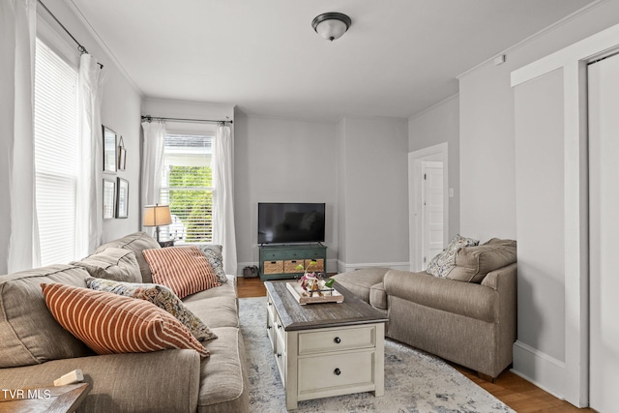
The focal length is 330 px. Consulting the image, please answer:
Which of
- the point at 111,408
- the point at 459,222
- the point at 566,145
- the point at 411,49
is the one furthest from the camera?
the point at 459,222

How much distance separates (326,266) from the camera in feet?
18.6

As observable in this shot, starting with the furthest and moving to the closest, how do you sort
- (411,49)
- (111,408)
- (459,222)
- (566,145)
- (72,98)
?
1. (459,222)
2. (411,49)
3. (72,98)
4. (566,145)
5. (111,408)

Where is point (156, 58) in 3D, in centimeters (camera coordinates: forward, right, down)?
(341, -158, -153)

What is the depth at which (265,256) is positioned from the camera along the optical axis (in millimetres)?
5238

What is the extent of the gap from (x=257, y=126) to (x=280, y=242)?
2.01 meters

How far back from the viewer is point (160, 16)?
2637 millimetres

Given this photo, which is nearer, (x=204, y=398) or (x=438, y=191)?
(x=204, y=398)

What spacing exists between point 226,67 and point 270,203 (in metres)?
2.40

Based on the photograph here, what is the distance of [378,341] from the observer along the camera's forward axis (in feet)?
6.67

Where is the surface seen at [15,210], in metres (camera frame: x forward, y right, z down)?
(1.66, -1.47, 0.02)

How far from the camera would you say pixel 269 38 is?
9.72 feet

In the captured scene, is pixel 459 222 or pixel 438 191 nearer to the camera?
pixel 459 222

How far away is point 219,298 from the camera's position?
8.09ft

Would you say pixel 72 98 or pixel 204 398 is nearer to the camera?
pixel 204 398

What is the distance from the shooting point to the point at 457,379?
229 cm

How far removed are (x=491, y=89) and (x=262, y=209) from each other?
3584mm

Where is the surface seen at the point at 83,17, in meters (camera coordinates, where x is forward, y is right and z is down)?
(2.65, -1.81, -1.51)

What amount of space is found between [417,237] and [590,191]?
3.62 m

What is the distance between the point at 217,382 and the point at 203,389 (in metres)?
0.06

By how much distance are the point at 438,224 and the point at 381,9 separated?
3.85 meters

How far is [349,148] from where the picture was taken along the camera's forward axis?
5586mm

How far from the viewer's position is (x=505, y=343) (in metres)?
2.33
